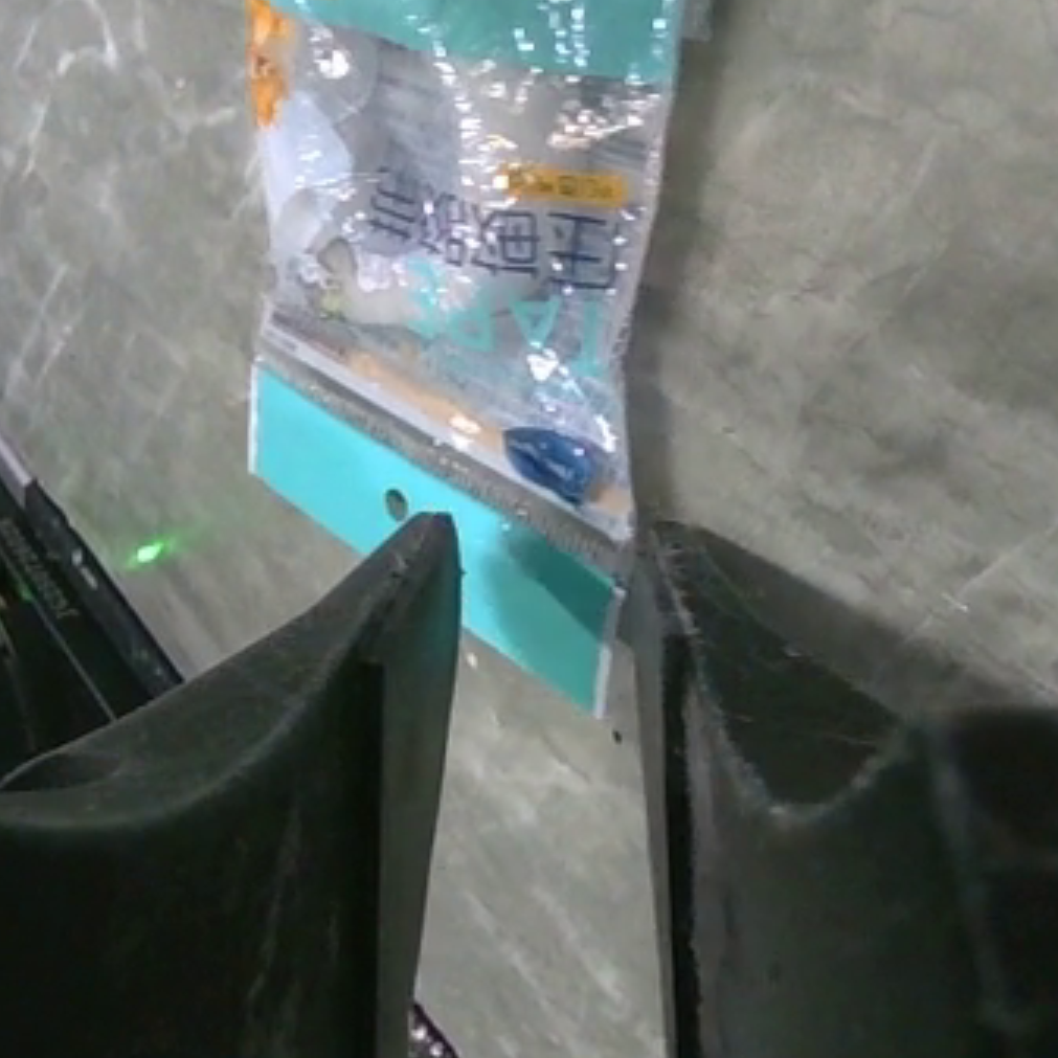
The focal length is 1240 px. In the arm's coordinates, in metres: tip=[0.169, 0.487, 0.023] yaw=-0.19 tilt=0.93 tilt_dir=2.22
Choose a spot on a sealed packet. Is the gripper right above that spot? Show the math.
Sealed packet: pixel (463, 120)
Where the gripper would land: (571, 531)
Error right in the picture ≈ -0.012 m
Error up in the picture ≈ 0.049 m
Picture right, in the arm's axes = (cos(yaw), sin(yaw)) = (cos(-0.19), sin(-0.19)) = (0.982, -0.189)
Picture up, in the arm's axes = (-sin(yaw), cos(yaw)) = (0.189, 0.982)
Move = error right × picture right + error up × picture up = -0.012 × (0.982, -0.189) + 0.049 × (0.189, 0.982) = (-0.003, 0.050) m
Goal = tip + move = (0.169, 0.487) + (-0.003, 0.050) = (0.166, 0.537) m
Distance to move = √((-0.003)² + 0.050²) = 0.050 m
Lined up (within 0.02 m)? 0.050 ≥ 0.02, so no
